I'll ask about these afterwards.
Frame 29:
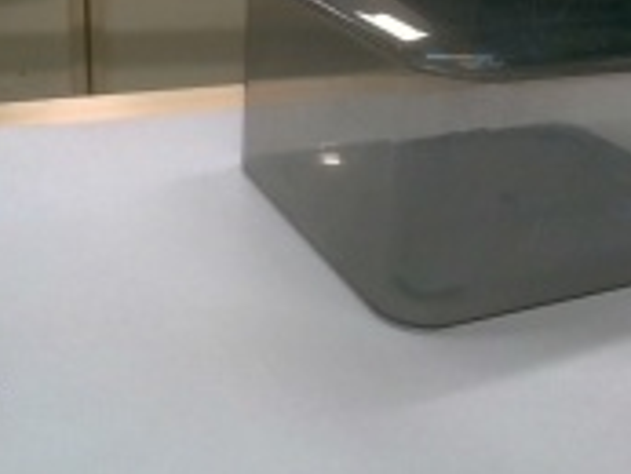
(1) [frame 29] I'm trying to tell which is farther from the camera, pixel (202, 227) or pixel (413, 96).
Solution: Pixel (202, 227) is the more distant one.
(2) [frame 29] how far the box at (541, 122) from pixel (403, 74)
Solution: 1.9 in or so.
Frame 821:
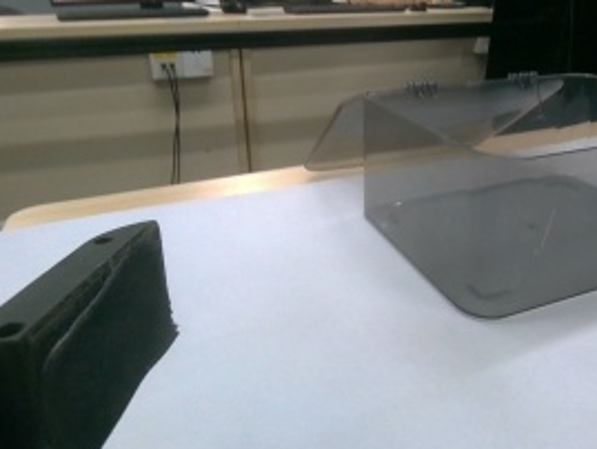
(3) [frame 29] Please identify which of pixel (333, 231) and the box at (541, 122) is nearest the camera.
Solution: The box at (541, 122) is closer to the camera.
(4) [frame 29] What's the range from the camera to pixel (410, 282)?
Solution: About 11.0 in from the camera.
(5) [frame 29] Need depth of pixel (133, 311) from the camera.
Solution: Depth: 11.1 in.
